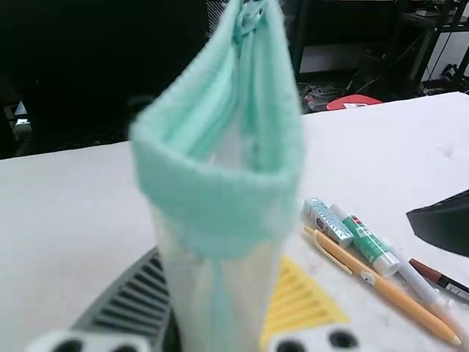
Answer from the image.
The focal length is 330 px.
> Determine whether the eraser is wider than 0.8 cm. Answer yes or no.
Yes
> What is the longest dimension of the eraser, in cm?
About 6.2 cm
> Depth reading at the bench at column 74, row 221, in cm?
About 32.5 cm
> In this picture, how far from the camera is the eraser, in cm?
About 32.2 cm
